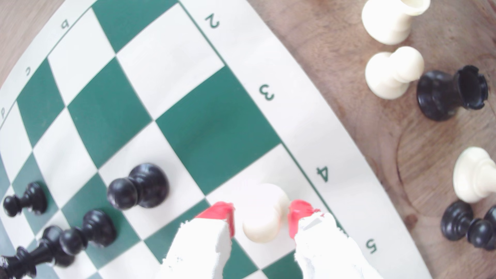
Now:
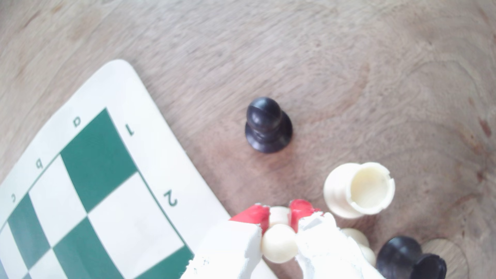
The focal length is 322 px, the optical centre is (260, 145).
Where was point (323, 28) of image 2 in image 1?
out of view
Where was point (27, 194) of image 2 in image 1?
[46, 59]
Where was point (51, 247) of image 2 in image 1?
[66, 106]
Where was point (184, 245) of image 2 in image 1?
[223, 64]
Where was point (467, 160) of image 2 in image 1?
[480, 24]
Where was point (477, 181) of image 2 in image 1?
[491, 45]
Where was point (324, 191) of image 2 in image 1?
[360, 17]
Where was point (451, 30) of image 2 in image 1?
out of view
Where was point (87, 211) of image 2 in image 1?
[117, 50]
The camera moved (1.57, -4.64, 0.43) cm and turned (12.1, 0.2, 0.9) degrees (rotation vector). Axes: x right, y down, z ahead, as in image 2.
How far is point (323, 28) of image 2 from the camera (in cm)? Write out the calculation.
Match in image 1: out of view, so can't triangulate
Depth by eye ≈ 13.5 cm
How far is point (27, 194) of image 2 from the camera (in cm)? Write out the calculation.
Match in image 1: (46, 59)
Lens distortion: too large to triangulate
Depth by eye ≈ 13.3 cm
